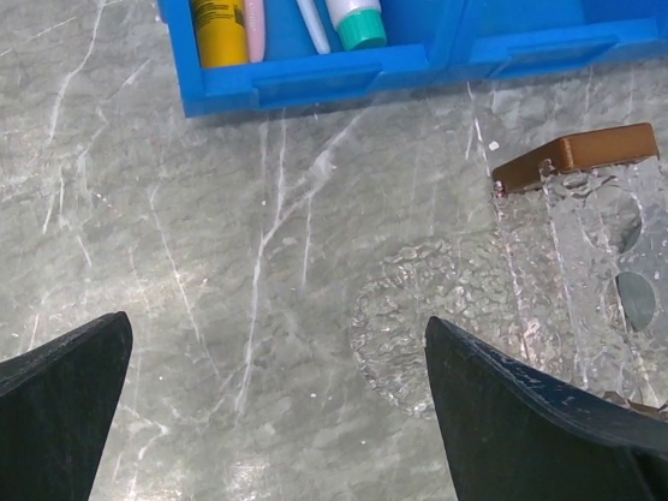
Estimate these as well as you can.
Sighting down the gripper, is the teal cap at 359,29 within 0.025m of that line? Yes or no?
=> no
How far does the blue plastic bin at 476,25 sit to either side of the jaws? A rough figure will do.
=> right: 0.10m
How much approach distance remains between the fingertips and the blue plastic bin at 476,25? A rough figure will do.
=> 0.20m
tcp to the teal cap at 359,29 along the approach axis, how far
A rough figure will do.
=> 0.23m
